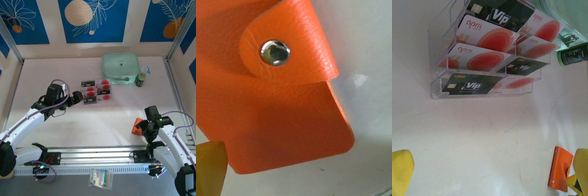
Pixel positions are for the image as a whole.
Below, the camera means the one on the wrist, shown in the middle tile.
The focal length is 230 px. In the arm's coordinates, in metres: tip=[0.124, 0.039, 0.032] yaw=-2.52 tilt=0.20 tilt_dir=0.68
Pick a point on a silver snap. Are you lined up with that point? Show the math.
Silver snap: pixel (274, 52)
Spot straight below the gripper: (314, 139)
Error right in the picture ~ -0.013 m
Error up in the picture ~ 0.042 m
Picture right, in the arm's axes = (cos(yaw), sin(yaw)) = (cos(-2.52), sin(-2.52)) = (-0.813, -0.582)
Picture up, in the arm's axes = (-sin(yaw), cos(yaw)) = (0.582, -0.813)
Move = error right * picture right + error up * picture up = -0.013 * (-0.813, -0.582) + 0.042 * (0.582, -0.813) = (0.035, -0.027) m
New position = tip + move = (0.124, 0.039) + (0.035, -0.027) = (0.159, 0.012) m
Length of the move = sqrt(0.035**2 + (-0.027)**2) = 0.044 m
Lined up (within 0.02 m)? 0.044 >= 0.02, so no
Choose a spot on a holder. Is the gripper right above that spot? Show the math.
Holder: pixel (226, 27)
Spot straight below the gripper: (314, 139)
Error right in the picture ~ -0.033 m
Error up in the picture ~ 0.047 m
Picture right, in the arm's axes = (cos(yaw), sin(yaw)) = (cos(-2.52), sin(-2.52)) = (-0.813, -0.582)
Picture up, in the arm's axes = (-sin(yaw), cos(yaw)) = (0.582, -0.813)
Move = error right * picture right + error up * picture up = -0.033 * (-0.813, -0.582) + 0.047 * (0.582, -0.813) = (0.054, -0.019) m
New position = tip + move = (0.124, 0.039) + (0.054, -0.019) = (0.178, 0.020) m
Length of the move = sqrt(0.054**2 + (-0.019)**2) = 0.057 m
Lined up (within 0.02 m)? 0.057 >= 0.02, so no
